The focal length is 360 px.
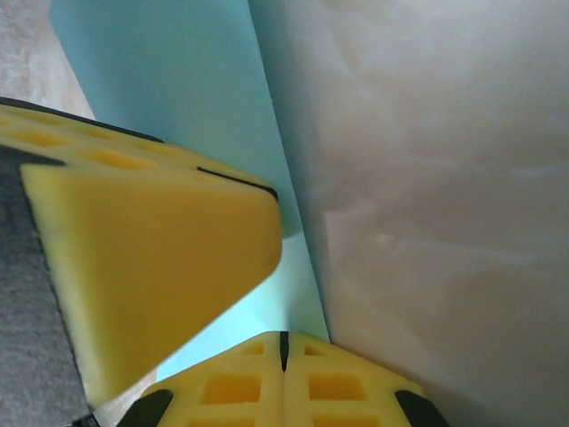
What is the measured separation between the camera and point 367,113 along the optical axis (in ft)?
0.206

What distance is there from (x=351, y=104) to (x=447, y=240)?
0.095ft

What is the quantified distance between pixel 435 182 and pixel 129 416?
0.205ft

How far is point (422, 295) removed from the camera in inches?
2.50

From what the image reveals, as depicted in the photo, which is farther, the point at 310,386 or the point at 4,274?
the point at 310,386

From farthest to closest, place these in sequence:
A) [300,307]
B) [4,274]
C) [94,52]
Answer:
[94,52], [300,307], [4,274]

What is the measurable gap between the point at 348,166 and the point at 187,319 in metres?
0.040

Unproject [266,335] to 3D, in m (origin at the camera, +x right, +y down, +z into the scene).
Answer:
(-0.005, 0.030, 0.087)

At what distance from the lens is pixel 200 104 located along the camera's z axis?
3.54 inches

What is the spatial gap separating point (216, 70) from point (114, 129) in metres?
0.029

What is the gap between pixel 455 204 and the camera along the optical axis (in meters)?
0.056

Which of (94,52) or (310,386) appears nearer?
(310,386)

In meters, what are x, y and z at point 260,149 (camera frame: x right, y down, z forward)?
(-0.005, -0.015, 0.082)

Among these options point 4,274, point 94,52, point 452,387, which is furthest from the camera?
point 94,52

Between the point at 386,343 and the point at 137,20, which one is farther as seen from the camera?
the point at 137,20

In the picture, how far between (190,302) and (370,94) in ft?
0.151

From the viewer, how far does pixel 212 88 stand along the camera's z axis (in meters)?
0.085

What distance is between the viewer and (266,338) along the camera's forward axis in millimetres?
85

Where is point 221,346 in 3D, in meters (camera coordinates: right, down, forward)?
(-0.022, 0.047, 0.123)

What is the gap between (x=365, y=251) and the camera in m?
0.070

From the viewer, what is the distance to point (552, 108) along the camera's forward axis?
0.044 metres

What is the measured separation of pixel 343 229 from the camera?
0.073m

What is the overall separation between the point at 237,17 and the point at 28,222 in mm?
58
